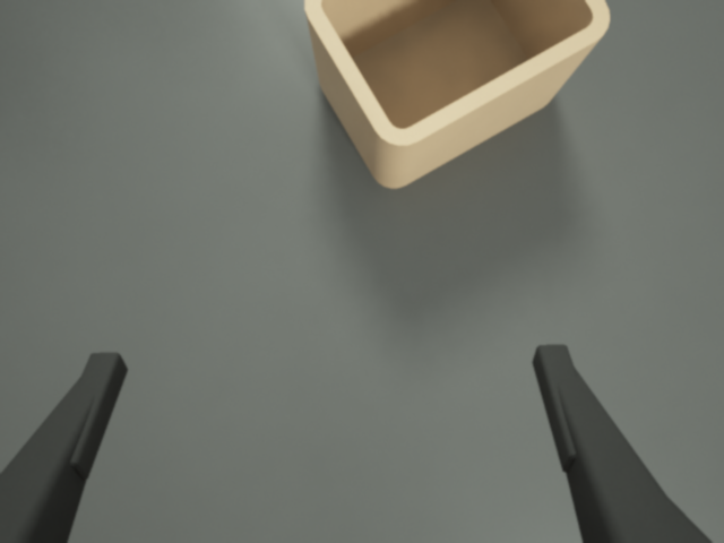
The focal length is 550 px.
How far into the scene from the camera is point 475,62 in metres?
0.255

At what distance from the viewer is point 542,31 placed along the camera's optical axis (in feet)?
0.764

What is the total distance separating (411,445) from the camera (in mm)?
241

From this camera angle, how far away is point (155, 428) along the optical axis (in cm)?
24.3

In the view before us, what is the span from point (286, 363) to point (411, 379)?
0.182 feet

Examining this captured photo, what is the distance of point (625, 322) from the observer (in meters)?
0.246

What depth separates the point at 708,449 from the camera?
24.0cm

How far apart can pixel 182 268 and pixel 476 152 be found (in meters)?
0.144

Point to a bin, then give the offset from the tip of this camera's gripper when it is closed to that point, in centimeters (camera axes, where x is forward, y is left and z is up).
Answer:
[441,69], offset (12.3, -4.5, 11.4)

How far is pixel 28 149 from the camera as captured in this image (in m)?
0.256

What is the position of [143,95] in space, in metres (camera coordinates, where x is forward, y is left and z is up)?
(0.258, 0.102, 0.082)

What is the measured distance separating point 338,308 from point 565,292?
0.101 metres

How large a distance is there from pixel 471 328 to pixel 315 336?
0.070m

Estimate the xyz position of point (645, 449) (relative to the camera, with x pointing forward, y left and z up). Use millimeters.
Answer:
(240, -123, -77)

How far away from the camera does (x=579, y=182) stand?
252 millimetres
